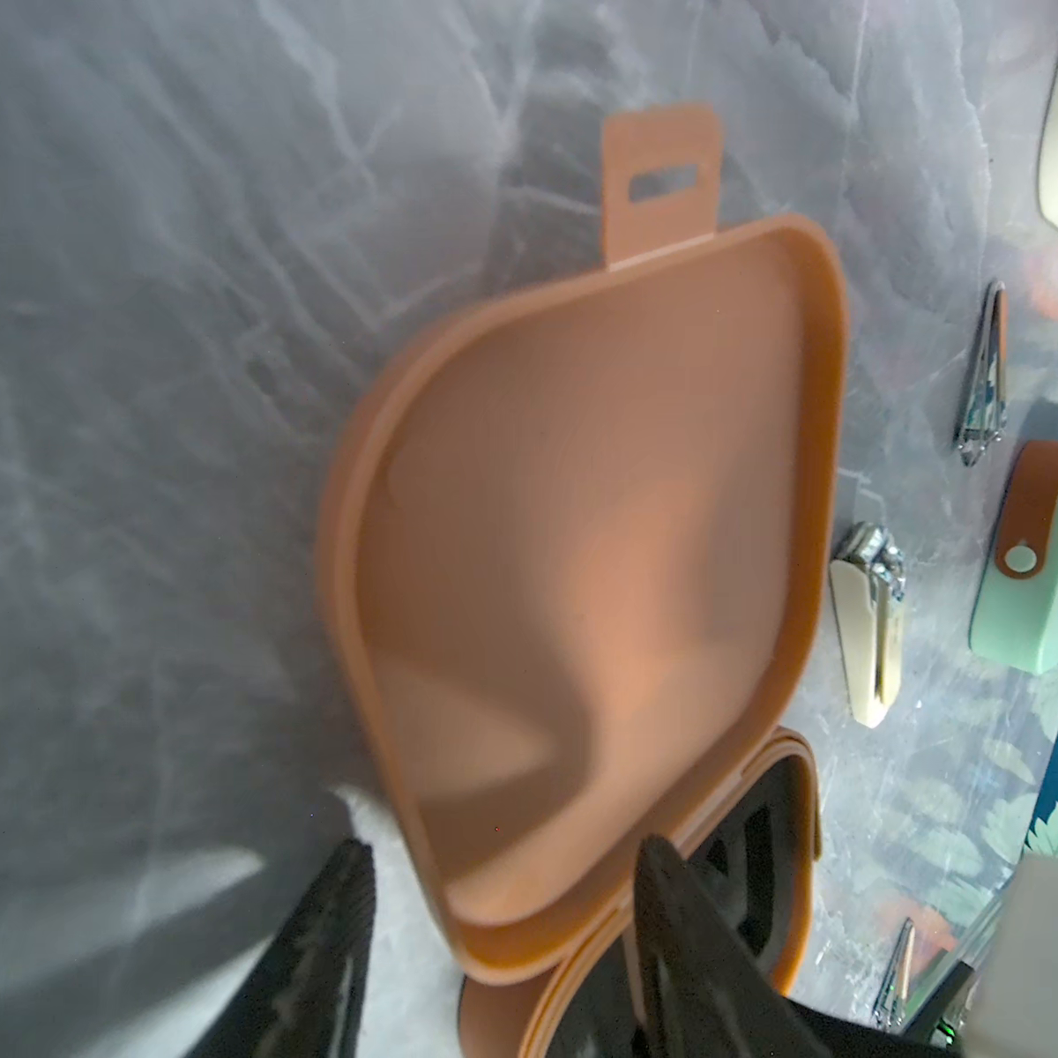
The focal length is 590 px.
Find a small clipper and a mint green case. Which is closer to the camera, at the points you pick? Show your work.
Small clipper: pixel (864, 567), depth ≈ 17.7 cm
Mint green case: pixel (1029, 614), depth ≈ 28.1 cm
Compare the depths: 17.7 < 28.1
Closer: small clipper
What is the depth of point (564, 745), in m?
0.12
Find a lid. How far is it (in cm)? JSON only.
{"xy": [576, 512], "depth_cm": 10.5}
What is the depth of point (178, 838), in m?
0.08
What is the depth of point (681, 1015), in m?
0.07
